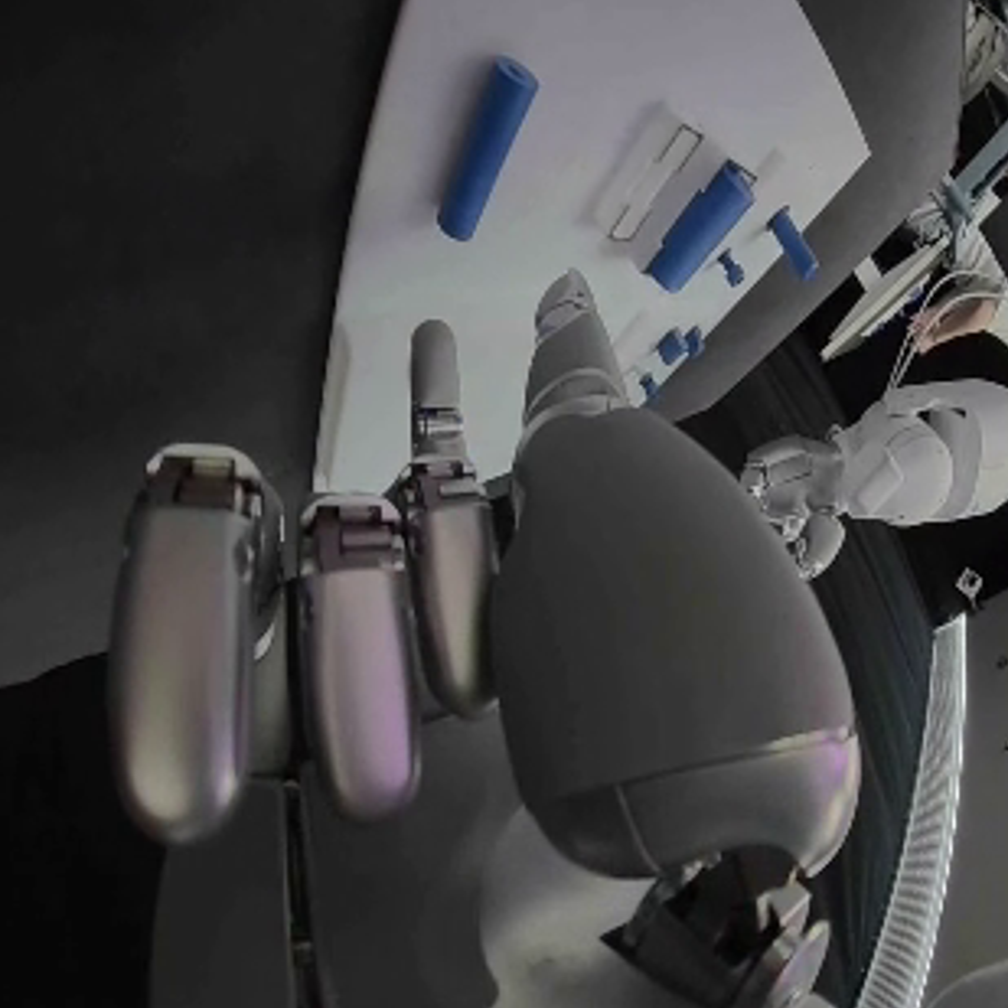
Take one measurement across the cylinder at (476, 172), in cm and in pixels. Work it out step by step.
True size ≈ 4.9 cm
Endpoints: (453, 235), (517, 64)
Size in the image = √((517 − 453)² + (235 − 64)²) = 183 px
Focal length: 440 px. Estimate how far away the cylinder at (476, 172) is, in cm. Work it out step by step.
Depth = focal length × true size / size in the image = 440 × 4.9 / 183 = 11.8 cm
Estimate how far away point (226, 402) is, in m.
0.163
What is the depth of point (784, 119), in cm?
19.3
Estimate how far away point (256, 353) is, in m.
0.154
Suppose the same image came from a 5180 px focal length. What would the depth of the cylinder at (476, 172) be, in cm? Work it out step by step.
Depth = focal length × true size / size in the image = 5180 × 4.9 / 183 = 138.7 cm
